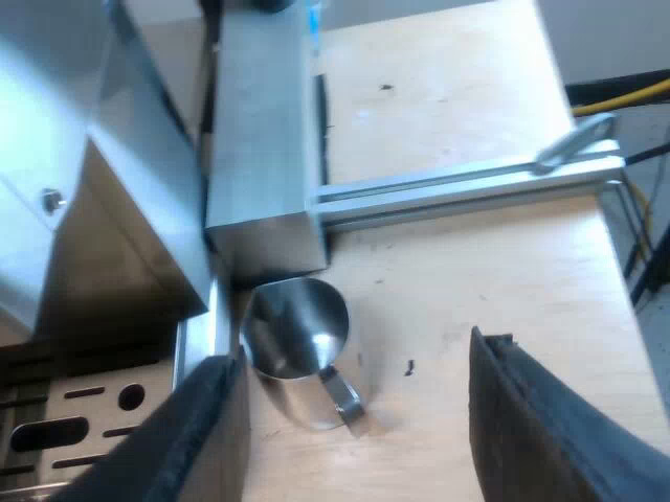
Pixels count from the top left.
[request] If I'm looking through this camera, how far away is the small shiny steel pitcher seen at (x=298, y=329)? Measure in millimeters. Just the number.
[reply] 442
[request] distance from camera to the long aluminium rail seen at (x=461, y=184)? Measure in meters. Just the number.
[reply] 0.511
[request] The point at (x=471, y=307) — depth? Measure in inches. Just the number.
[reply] 19.1
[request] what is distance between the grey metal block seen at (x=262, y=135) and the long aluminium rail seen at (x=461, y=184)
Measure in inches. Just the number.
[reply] 6.4
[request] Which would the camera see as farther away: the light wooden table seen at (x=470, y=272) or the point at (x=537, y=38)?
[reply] point at (x=537, y=38)
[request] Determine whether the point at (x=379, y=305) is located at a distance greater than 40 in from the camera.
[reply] No.
